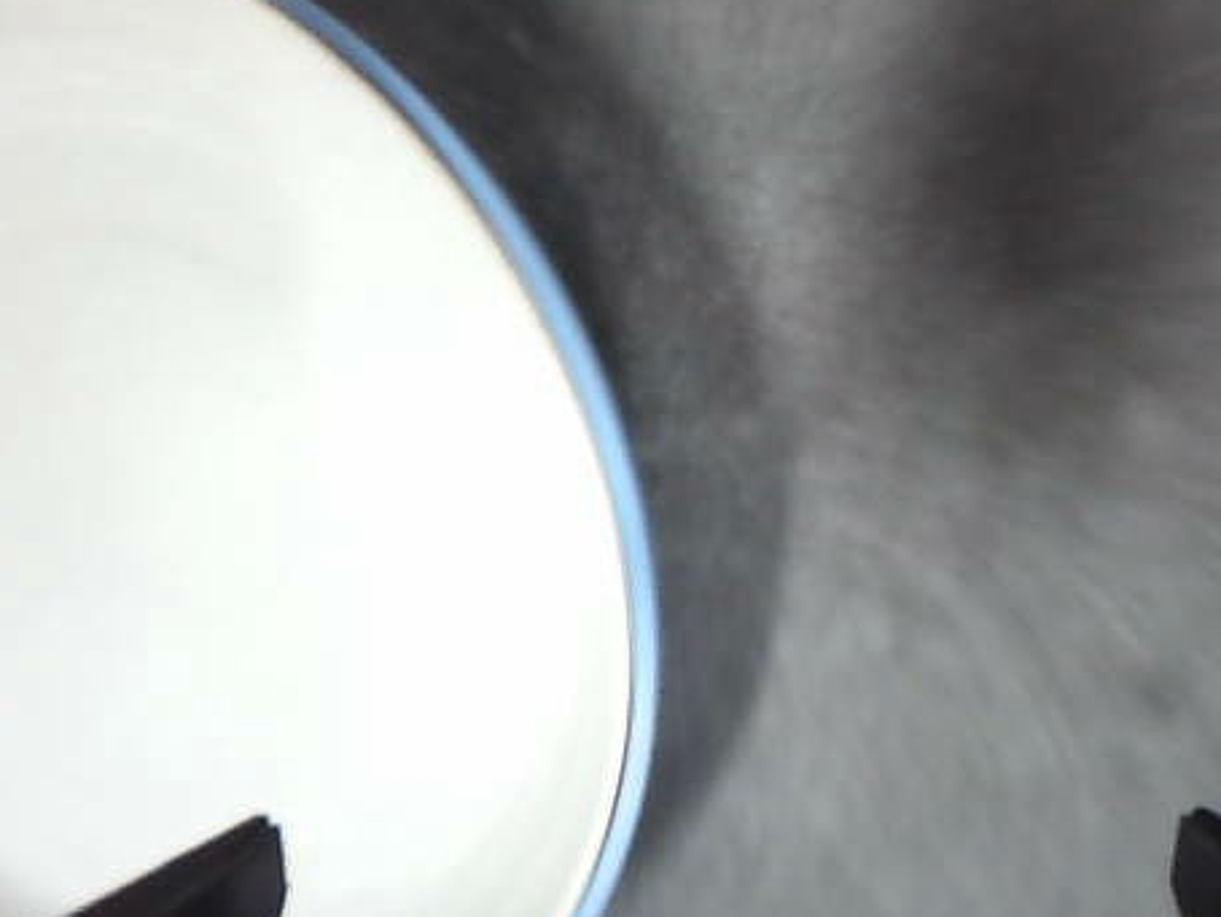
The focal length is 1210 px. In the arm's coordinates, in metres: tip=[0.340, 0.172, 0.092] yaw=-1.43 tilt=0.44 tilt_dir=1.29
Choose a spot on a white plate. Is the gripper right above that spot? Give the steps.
White plate: at (243, 485)
Where the gripper would land: (903, 686)
Gap right in the picture ≈ -0.108 m
Gap up in the picture ≈ 0.024 m
Picture right, in the arm's axes = (cos(yaw), sin(yaw)) = (cos(-1.43), sin(-1.43)) = (0.140, -0.990)
Picture up, in the arm's axes = (-sin(yaw), cos(yaw)) = (0.990, 0.140)
Move = gap right × picture right + gap up × picture up = -0.108 × (0.140, -0.990) + 0.024 × (0.990, 0.140) = (0.009, 0.110) m
Goal = tip + move = (0.340, 0.172) + (0.009, 0.110) = (0.349, 0.282) m
Distance to move = √(0.009² + 0.110²) = 0.110 m
Lined up (within 0.02 m)? 0.110 ≥ 0.02, so no
